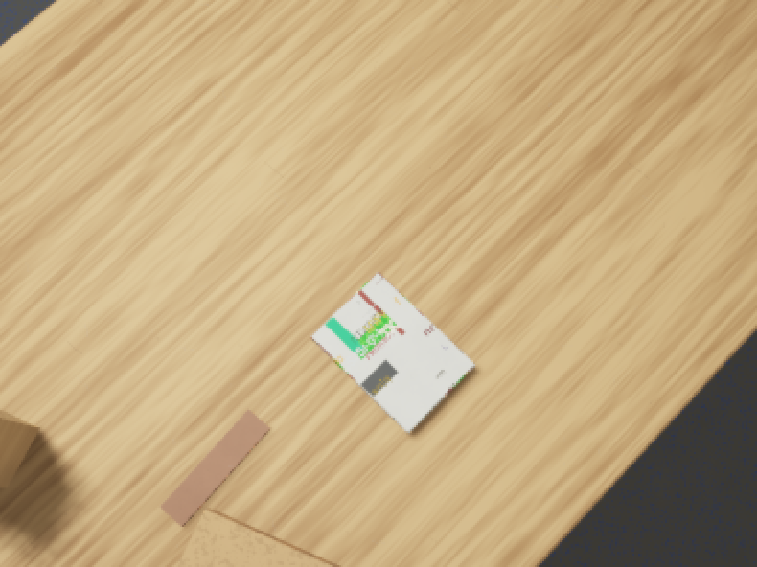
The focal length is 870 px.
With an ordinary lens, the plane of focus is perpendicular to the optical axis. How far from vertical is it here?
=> Approximately 74°
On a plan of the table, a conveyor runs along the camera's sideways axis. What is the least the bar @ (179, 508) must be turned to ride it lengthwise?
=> Approximately 49°
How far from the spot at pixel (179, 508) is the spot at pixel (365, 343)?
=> Approximately 167 millimeters
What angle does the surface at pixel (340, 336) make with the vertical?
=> Approximately 90°
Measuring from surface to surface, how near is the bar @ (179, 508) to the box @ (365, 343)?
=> Approximately 63 millimeters
